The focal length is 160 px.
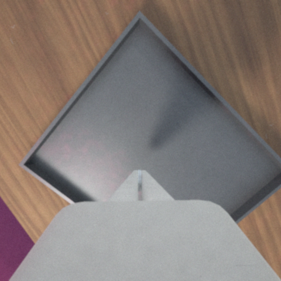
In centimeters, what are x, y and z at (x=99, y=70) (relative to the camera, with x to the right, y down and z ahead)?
(-4.0, -6.8, 15.6)

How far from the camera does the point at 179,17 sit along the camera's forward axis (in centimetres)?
15.8

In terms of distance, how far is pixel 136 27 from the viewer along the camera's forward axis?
0.510 feet

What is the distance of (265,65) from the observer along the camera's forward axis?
17.0cm

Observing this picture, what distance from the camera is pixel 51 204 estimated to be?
19.9 centimetres

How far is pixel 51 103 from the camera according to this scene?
6.77 inches

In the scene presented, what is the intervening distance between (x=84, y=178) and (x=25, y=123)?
89 millimetres

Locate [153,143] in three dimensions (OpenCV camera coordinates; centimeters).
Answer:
(1.4, 0.3, 18.2)

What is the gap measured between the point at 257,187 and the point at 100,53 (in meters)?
0.232

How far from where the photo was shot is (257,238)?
218 mm

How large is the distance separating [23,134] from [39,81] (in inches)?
2.43

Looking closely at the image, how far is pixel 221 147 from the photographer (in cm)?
18.5

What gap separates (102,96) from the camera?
0.555 feet

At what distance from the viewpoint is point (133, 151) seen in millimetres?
183

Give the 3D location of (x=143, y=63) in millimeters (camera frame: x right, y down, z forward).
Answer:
(3, -77, 163)

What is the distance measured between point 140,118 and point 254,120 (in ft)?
0.410
